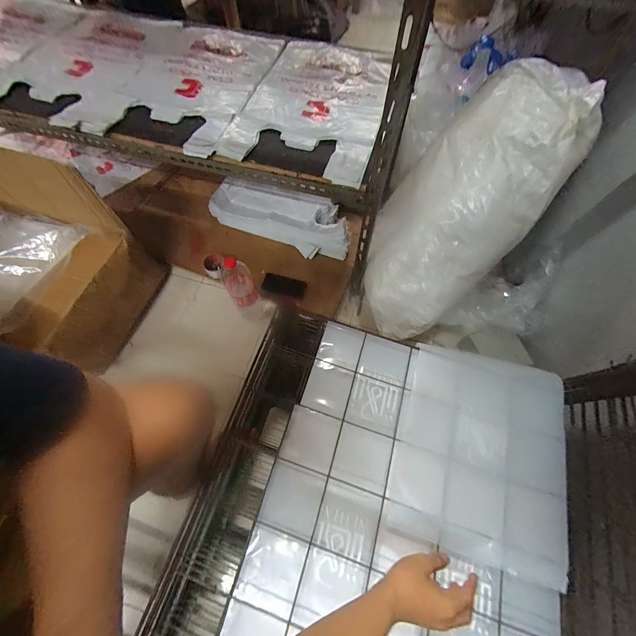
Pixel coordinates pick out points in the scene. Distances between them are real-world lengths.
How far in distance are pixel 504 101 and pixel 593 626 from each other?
3.272 feet

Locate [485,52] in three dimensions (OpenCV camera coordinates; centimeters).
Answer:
(90.1, -142.2, 144.0)

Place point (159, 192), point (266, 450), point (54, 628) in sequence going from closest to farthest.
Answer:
point (54, 628) → point (266, 450) → point (159, 192)

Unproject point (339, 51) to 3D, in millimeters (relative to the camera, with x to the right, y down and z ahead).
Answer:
(61, -778, 784)

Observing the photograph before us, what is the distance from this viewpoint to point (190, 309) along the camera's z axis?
1.033m

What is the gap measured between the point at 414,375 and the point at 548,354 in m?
0.611

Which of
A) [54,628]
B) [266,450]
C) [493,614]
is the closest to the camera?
[54,628]

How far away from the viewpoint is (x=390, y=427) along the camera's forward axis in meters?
0.546

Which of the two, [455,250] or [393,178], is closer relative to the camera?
[455,250]

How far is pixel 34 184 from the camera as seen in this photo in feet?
2.564

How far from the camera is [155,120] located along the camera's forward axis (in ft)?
2.262

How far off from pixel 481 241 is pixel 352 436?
0.601 metres

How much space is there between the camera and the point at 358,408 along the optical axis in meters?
0.558

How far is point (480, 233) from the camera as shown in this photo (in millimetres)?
710

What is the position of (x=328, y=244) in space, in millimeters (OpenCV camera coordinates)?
(41, -281, 1029)

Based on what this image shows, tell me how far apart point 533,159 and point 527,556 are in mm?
796

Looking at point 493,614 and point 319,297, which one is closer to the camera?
point 493,614

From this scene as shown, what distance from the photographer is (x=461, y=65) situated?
59.99 inches

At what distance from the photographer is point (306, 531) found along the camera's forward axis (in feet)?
1.561

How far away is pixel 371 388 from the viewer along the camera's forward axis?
0.573 metres

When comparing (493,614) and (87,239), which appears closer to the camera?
(493,614)

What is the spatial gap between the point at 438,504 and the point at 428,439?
0.340ft

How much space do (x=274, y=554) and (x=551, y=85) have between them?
3.567 feet
